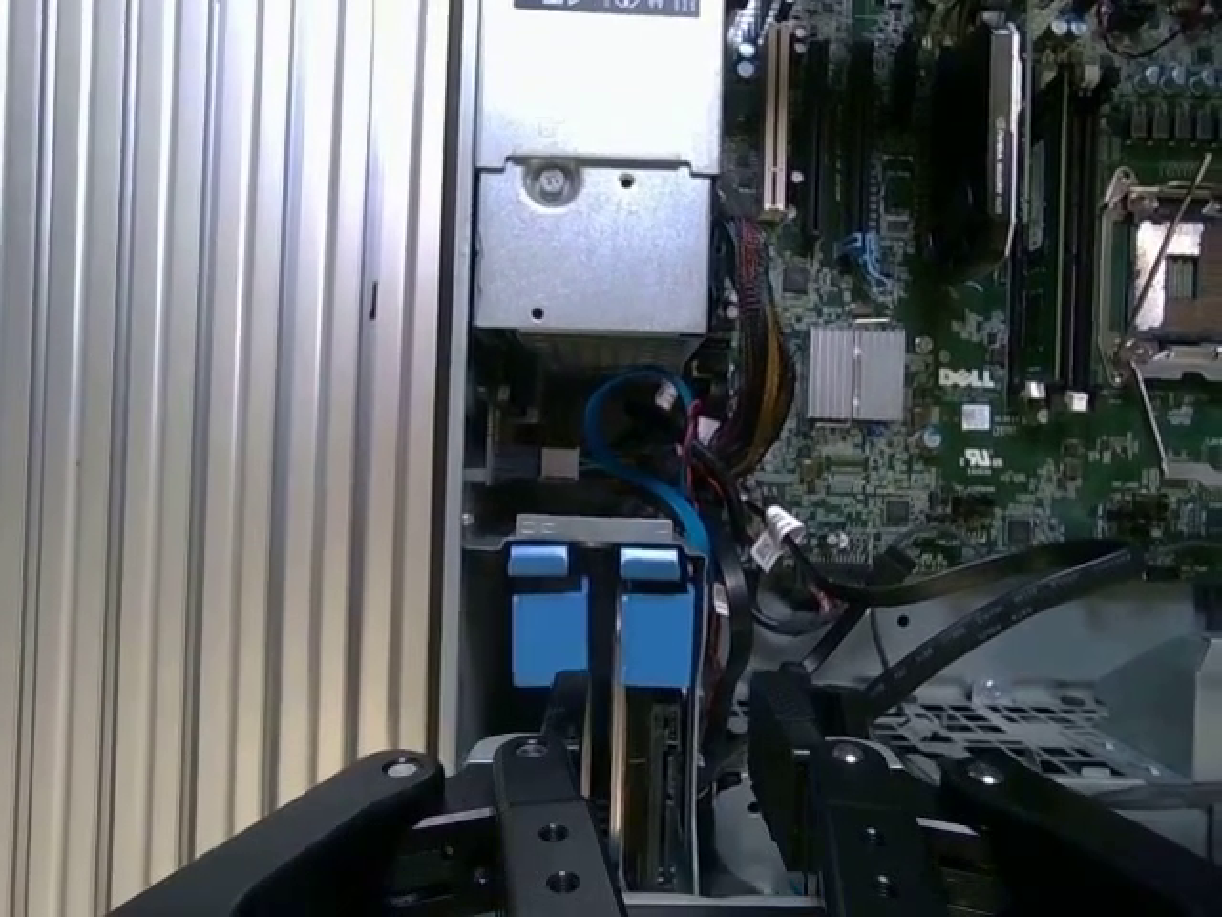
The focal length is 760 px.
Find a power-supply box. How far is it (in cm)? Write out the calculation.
Location: (594, 230)
Opposite edges: (478, 181), (711, 185)
Size in pixels = sqrt((711 - 478)^2 + (185 - 181)^2) = 233 px
Real size ≈ 6.2 cm
Depth = focal length * real size / size in pixels = 760 * 6.2 / 233 = 20.2 cm
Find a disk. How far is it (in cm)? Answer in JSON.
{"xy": [659, 805], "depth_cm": 21.9}
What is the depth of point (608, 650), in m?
0.221
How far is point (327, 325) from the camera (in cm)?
36.8
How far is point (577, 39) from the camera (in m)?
0.200
